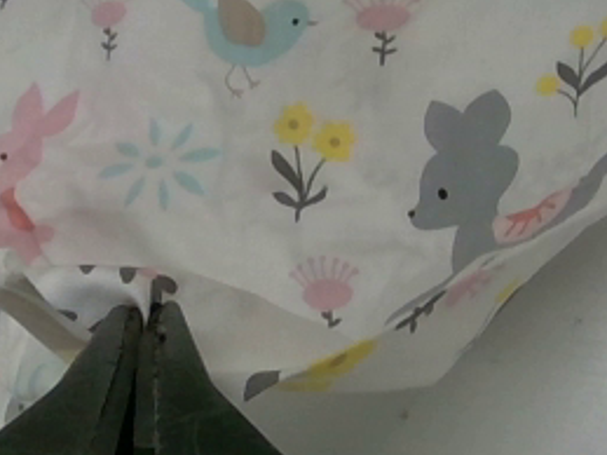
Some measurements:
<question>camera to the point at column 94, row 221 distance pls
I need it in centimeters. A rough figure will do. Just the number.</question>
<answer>32</answer>
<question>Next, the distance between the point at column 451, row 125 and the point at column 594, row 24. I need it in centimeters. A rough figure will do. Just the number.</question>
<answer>5</answer>
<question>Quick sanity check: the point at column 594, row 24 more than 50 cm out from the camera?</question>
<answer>no</answer>
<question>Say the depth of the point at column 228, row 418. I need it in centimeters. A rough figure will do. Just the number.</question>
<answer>10</answer>
